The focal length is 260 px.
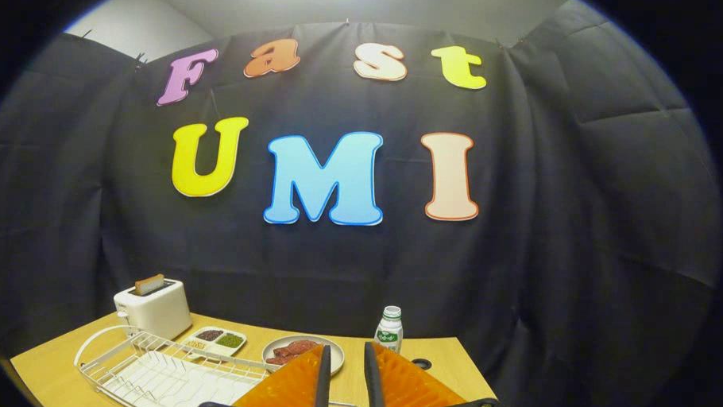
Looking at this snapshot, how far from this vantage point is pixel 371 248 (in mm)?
715

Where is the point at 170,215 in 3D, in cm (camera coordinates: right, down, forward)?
(-65.9, 1.7, 73.0)

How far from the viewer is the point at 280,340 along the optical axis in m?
0.558

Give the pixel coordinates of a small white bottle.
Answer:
(389, 330)

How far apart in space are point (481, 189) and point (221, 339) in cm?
88.9

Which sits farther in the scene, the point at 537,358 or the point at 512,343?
the point at 512,343

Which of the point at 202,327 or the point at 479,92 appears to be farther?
the point at 479,92

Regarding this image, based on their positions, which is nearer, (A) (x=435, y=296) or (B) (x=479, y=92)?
(A) (x=435, y=296)

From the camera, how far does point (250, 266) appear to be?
0.713 metres

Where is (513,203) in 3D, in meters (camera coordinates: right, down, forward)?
(0.481, -0.020, 0.728)

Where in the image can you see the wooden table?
(68, 392)

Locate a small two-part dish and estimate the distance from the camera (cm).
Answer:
(215, 339), 52.0 cm

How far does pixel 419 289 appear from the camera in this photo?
2.299 feet

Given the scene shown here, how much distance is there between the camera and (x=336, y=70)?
788mm

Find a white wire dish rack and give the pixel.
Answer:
[164, 376]

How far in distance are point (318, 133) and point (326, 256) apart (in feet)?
1.368

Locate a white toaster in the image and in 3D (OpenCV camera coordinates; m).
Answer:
[152,308], at (-0.514, 0.270, 0.431)

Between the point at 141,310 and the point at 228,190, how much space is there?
1.584 ft

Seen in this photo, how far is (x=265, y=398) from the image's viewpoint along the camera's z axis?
0.062 m

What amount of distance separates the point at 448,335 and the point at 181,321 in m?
0.819

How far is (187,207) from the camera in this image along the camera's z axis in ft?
2.406

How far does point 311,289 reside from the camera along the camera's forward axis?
0.704 m
